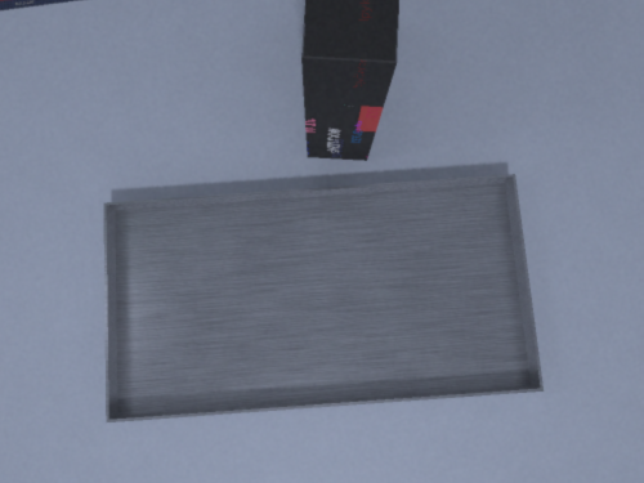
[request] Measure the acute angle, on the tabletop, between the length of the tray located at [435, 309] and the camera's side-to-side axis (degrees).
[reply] 4°.
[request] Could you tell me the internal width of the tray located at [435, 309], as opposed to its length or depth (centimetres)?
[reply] 15.8cm.
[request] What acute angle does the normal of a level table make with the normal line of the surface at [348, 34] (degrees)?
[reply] 0°.
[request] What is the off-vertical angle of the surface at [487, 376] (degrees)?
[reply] 90°.
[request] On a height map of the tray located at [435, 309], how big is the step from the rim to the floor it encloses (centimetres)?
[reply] 1.8cm.
